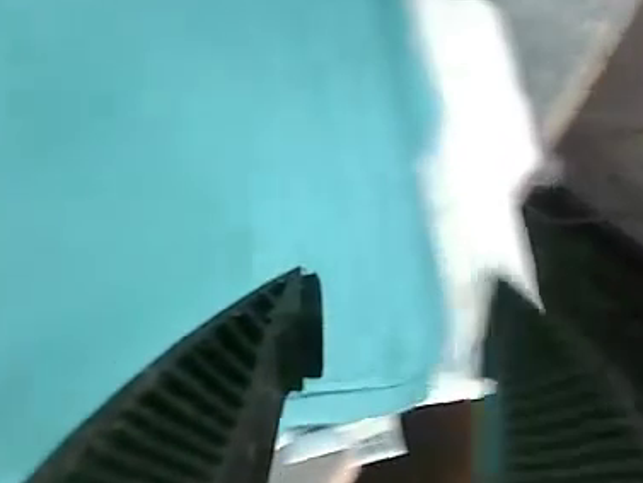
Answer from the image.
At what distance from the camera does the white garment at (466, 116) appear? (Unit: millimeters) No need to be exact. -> approx. 217 millimetres
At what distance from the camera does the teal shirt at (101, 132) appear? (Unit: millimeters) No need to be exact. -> approx. 207 millimetres
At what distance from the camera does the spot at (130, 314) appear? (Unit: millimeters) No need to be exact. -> approx. 211 millimetres
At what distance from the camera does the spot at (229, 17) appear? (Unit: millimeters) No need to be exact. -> approx. 206 millimetres
